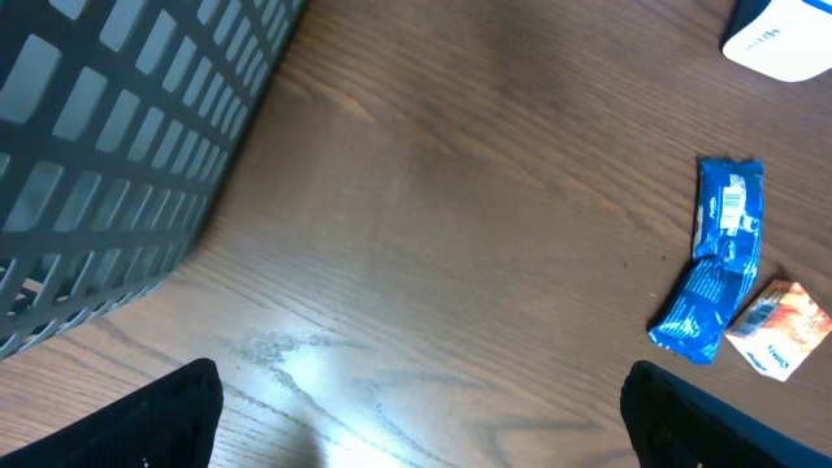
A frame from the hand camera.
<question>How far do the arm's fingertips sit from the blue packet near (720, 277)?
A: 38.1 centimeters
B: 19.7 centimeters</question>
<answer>A: 38.1 centimeters</answer>
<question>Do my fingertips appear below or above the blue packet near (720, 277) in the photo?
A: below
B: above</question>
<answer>A: below</answer>
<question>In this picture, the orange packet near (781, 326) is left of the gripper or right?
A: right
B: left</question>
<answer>A: right</answer>
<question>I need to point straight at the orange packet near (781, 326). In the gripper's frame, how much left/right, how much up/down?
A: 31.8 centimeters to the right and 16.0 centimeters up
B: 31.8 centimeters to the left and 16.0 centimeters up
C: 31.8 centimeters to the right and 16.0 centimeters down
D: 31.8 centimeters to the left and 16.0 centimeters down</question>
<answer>C: 31.8 centimeters to the right and 16.0 centimeters down</answer>
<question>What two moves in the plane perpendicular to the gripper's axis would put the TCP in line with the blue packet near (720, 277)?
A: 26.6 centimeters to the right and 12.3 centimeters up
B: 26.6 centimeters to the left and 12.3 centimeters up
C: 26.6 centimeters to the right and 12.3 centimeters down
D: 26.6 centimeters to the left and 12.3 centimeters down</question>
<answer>C: 26.6 centimeters to the right and 12.3 centimeters down</answer>
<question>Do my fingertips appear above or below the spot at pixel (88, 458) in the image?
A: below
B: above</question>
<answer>B: above</answer>
